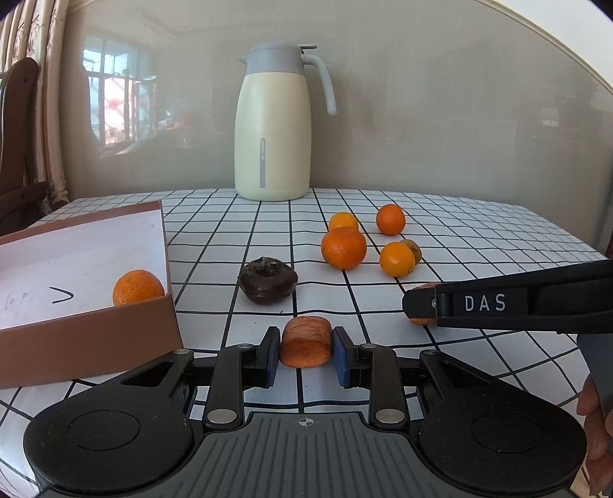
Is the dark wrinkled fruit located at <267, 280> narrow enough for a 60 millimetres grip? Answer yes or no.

yes

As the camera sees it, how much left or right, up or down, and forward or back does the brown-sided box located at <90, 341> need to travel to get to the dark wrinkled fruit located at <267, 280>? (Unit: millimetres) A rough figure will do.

right by 89 millimetres, then up by 30 millimetres, then forward by 83 millimetres

